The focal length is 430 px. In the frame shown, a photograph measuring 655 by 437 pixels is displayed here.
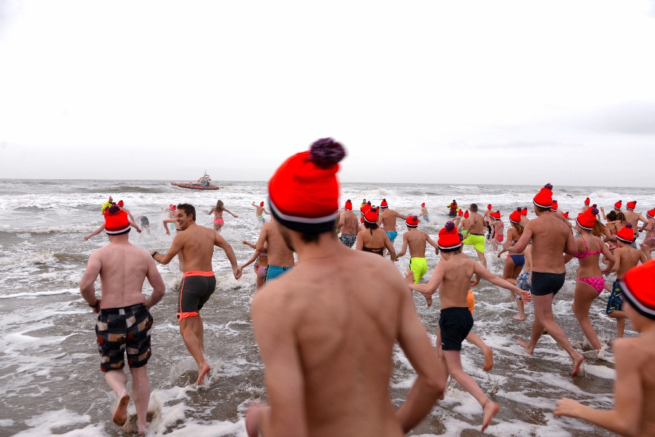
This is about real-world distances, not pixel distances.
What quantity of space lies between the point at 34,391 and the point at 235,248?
395 inches

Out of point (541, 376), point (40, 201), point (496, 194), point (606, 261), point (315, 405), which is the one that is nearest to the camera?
point (315, 405)

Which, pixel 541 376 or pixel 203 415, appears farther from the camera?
pixel 541 376

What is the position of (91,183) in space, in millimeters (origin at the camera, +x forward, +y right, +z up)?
(57500, -31728, 4637)

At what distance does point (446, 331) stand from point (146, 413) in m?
3.10

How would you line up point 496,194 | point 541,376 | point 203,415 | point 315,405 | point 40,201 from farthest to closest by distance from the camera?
point 496,194
point 40,201
point 541,376
point 203,415
point 315,405

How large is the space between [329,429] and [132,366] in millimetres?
3299

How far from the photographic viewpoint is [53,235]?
16609mm

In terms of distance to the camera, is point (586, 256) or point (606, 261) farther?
point (606, 261)

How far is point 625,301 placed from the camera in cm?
224

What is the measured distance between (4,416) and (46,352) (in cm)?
173

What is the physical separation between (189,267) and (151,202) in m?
31.1

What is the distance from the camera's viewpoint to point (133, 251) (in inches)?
163

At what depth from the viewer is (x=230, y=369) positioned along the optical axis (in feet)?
18.0

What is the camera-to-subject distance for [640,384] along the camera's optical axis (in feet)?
6.83

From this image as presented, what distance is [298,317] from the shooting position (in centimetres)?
132

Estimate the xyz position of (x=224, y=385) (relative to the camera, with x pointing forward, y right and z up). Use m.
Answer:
(5.09, -1.22, -1.98)

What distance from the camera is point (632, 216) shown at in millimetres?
11750

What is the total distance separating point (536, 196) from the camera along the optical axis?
18.1 feet

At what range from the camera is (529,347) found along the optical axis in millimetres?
5973

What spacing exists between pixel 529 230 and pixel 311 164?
16.1 feet

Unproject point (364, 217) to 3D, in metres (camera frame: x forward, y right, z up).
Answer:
(7.59, 0.66, 0.01)

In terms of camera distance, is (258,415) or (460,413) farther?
(460,413)
